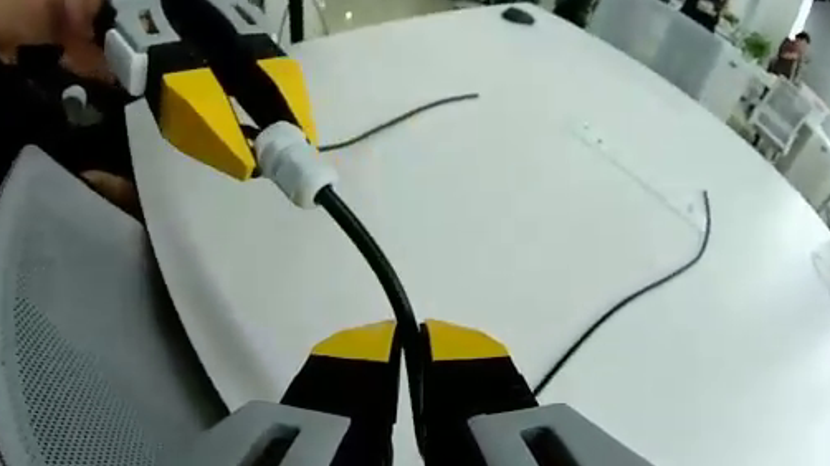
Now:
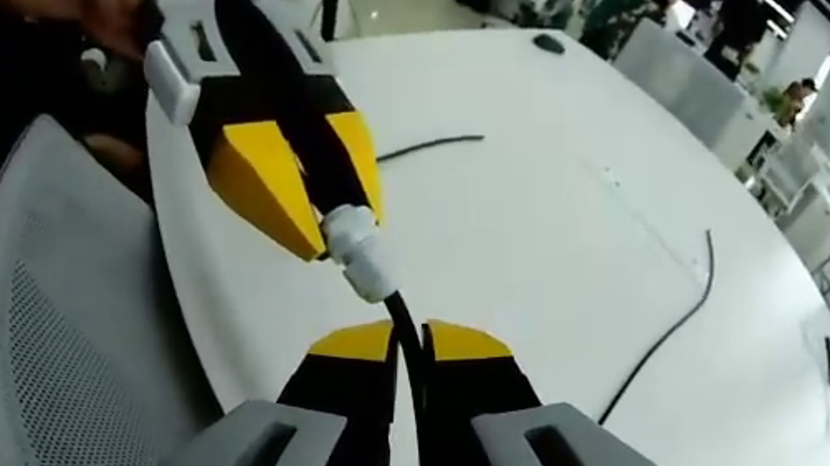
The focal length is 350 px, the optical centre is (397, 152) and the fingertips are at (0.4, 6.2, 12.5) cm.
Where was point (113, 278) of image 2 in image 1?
[111, 292]
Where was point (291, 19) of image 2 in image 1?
out of view
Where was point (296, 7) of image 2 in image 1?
out of view
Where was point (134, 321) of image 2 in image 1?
[134, 330]
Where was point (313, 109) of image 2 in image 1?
[245, 58]
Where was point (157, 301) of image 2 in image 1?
[155, 309]
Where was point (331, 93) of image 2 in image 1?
[264, 45]
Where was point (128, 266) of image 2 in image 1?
[125, 281]
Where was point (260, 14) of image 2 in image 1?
out of view
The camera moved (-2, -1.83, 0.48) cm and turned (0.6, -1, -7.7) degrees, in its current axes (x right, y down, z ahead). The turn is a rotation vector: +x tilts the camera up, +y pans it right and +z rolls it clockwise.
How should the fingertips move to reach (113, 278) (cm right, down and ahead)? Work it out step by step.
Match in image 1: (111, 292)
Lens distortion: too large to triangulate
Estimated depth ≈ 20.2 cm
Right of the camera ≈ -23.3 cm
Down from the camera ≈ 10.3 cm
Offset = (right, down, depth) − fingertips = (-23.3, 10.3, 20.2) − (0.4, 6.2, 12.5) = (-23.7, 4.1, 7.7) cm
Would the fingertips close on that exact spot? no
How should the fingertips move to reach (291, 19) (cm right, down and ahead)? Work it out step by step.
Match in image 1: out of view, so can't triangulate
Estimated depth ≈ 15.2 cm
Right of the camera ≈ -5.0 cm
Down from the camera ≈ -6.4 cm
Offset = (right, down, depth) − fingertips = (-5.0, -6.4, 15.2) − (0.4, 6.2, 12.5) = (-5.4, -12.6, 2.7) cm
Would the fingertips close on that exact spot? no
